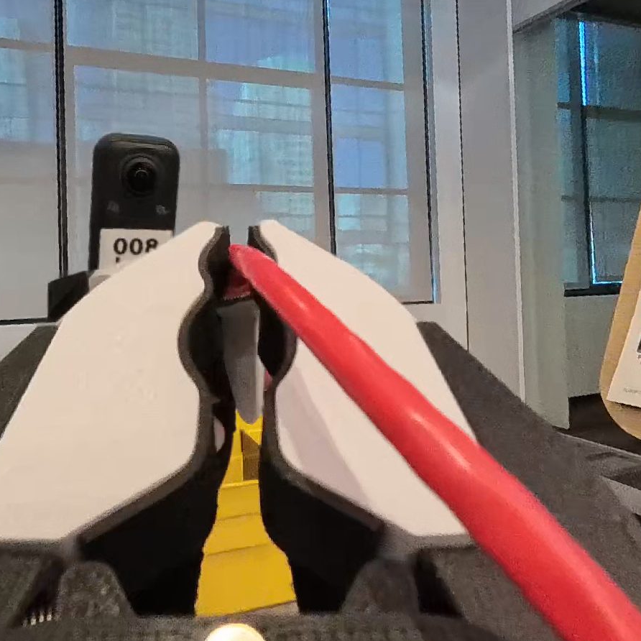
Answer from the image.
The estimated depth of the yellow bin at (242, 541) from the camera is 43.4 cm.
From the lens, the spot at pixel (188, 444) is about 7.5 cm away.
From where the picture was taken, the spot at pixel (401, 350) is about 9.3 cm away.
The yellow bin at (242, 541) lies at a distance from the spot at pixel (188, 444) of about 38.7 cm.
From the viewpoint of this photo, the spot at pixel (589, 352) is 440.3 cm away.
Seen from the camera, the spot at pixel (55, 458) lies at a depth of 7.1 cm.
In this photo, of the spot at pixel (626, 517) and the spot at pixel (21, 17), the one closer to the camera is the spot at pixel (626, 517).
